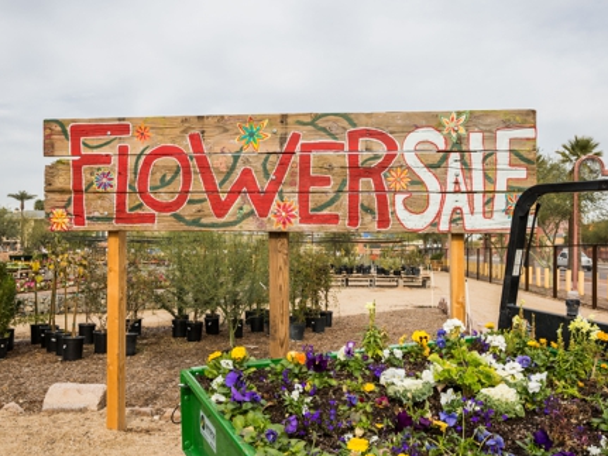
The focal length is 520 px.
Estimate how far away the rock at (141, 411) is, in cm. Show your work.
Opposite edges: (125, 411), (153, 411)
Physical span ≈ 28.6 cm
Span in pixels = 153 - 125 = 28 px
Depth = focal length · physical span / span in pixels = 520 · 28.6 / 28 = 531.1 cm
